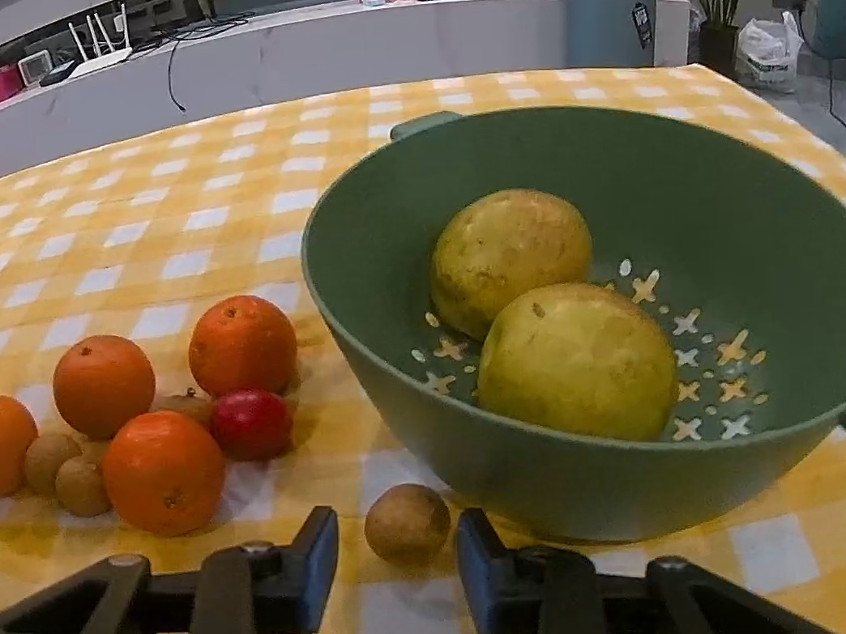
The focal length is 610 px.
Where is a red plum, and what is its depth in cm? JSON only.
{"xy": [251, 424], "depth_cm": 21.8}
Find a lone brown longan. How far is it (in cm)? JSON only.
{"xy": [407, 523], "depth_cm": 18.0}
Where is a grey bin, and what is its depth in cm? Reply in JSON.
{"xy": [610, 16], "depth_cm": 127.5}
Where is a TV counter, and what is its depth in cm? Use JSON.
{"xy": [247, 43], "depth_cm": 147.8}
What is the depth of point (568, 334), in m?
0.177
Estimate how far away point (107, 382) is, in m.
0.231
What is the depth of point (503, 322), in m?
0.196
